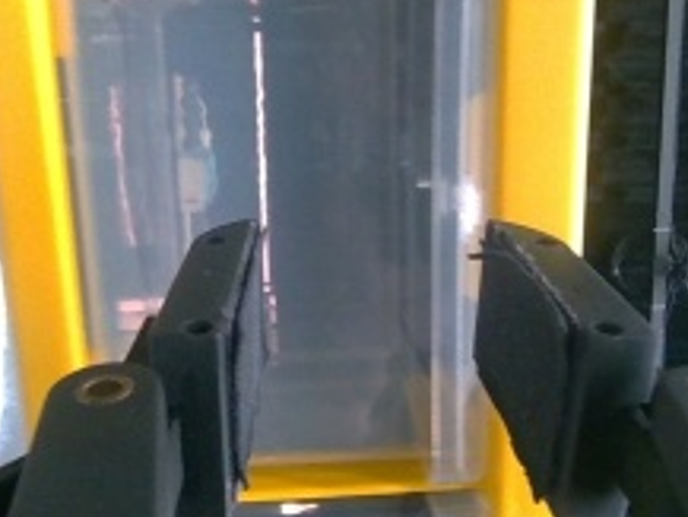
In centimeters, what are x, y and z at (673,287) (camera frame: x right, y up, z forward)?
(99.5, -8.7, 212.3)

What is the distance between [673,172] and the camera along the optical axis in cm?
212.4

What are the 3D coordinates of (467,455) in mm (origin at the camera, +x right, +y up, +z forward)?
(26, -42, 147)

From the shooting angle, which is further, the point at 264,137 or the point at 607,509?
the point at 264,137

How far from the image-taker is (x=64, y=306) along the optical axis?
135 millimetres

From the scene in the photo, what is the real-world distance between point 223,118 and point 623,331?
0.097m

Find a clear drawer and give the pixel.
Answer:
(344,118)

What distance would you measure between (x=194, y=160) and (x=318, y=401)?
6.1 cm

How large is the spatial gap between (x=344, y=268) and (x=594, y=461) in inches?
3.30

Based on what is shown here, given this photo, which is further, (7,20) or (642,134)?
(642,134)

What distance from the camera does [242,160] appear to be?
14.9cm

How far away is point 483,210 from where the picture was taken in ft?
0.442

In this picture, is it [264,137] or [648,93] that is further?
[648,93]

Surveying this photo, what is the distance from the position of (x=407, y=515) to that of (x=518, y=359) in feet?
0.262

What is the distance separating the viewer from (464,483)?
14.9 centimetres

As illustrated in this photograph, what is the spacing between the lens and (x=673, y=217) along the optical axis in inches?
84.51

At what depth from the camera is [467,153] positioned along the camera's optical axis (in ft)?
0.433

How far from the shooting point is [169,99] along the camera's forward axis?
14.4cm
